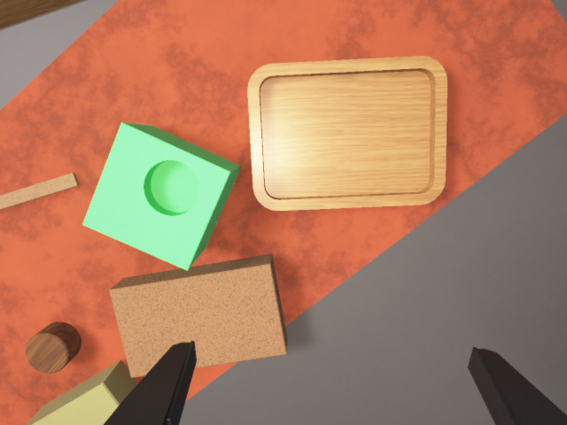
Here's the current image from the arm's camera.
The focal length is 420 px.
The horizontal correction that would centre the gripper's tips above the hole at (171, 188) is 0.088 meters.
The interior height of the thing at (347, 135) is 0.011 meters.
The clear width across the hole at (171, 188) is 0.036 meters.
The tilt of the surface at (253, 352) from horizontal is 0 degrees.
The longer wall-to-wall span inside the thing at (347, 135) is 0.125 meters.
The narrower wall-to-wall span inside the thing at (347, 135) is 0.089 meters.
